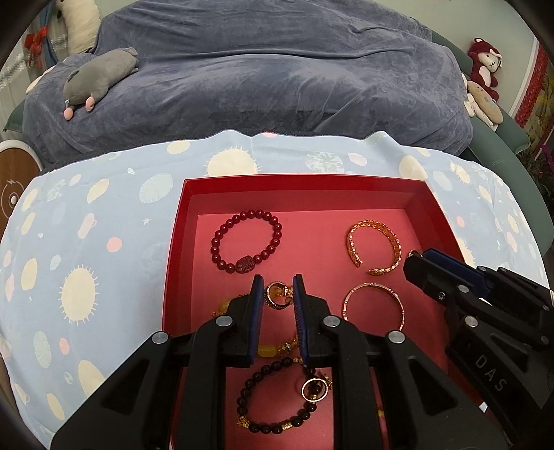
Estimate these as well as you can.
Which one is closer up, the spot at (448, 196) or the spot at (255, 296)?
spot at (255, 296)

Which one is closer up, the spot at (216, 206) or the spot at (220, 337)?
spot at (220, 337)

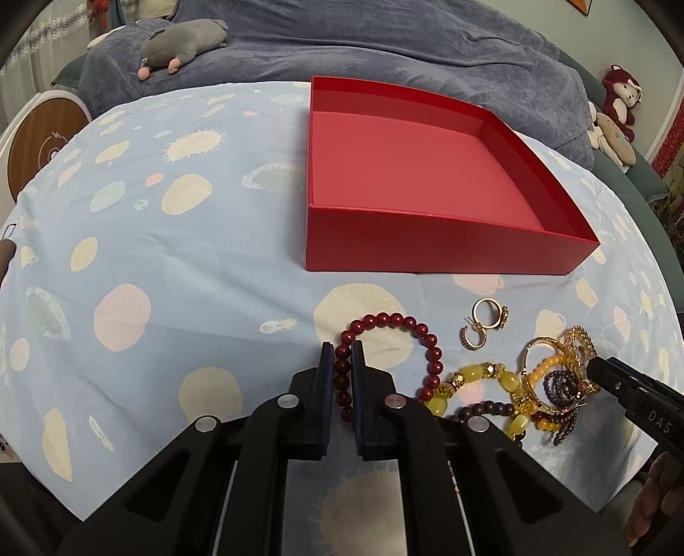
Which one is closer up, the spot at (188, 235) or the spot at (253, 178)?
spot at (188, 235)

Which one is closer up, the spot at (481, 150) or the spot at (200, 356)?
spot at (200, 356)

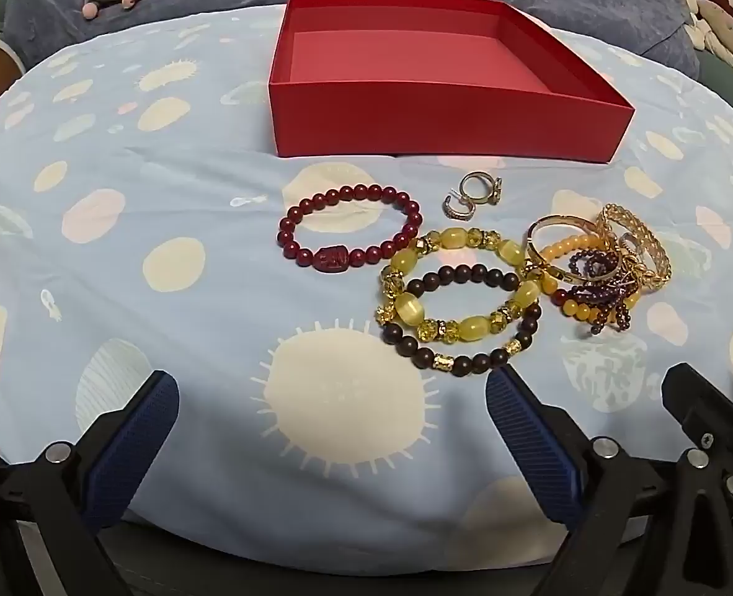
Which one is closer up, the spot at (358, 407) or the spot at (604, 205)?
spot at (358, 407)

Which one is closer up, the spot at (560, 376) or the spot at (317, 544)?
spot at (317, 544)

